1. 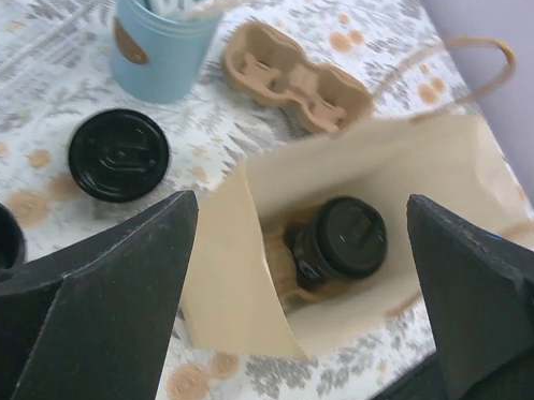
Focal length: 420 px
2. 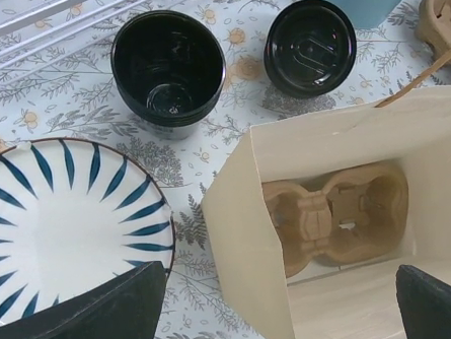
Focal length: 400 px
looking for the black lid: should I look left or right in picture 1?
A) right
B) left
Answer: B
